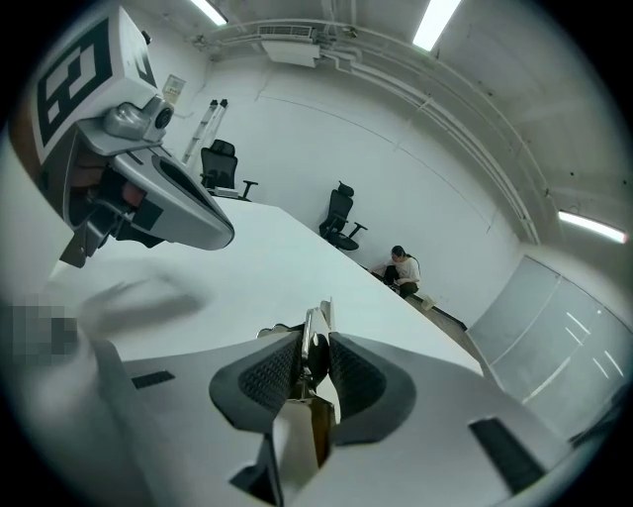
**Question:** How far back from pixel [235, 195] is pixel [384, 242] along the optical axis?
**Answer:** 0.87 m

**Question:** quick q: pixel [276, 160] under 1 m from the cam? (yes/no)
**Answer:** no

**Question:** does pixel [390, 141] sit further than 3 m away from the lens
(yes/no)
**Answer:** no

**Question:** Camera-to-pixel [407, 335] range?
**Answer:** 0.31 m

